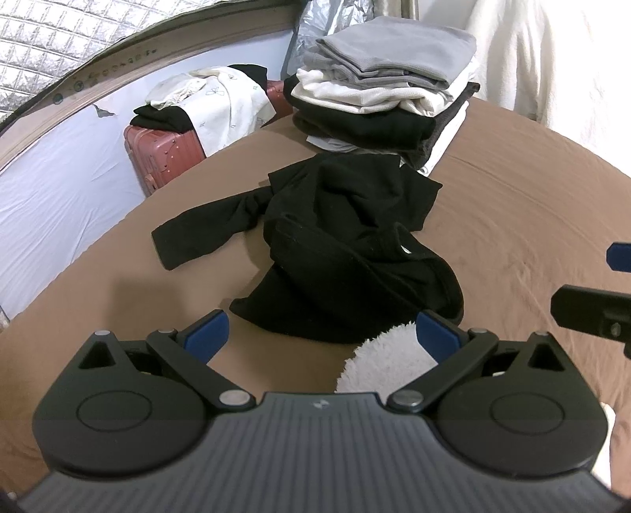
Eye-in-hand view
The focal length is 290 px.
the seemingly crumpled black garment near (335, 253) depth estimate: 32 centimeters
estimated 3D distance, the seemingly crumpled black garment near (335, 253) to pixel (145, 252): 32 centimeters
pixel (435, 115) depth value: 37 centimeters
further back: pixel (177, 286) or pixel (260, 36): Pixel (260, 36)
nearest pick (pixel (206, 170), pixel (145, 252)): Pixel (145, 252)
pixel (232, 222) z distance from camera: 43 centimeters
sensor-to-pixel (177, 279) distance: 38 centimeters
spatial distance pixel (206, 170) to pixel (232, 222): 18 centimeters
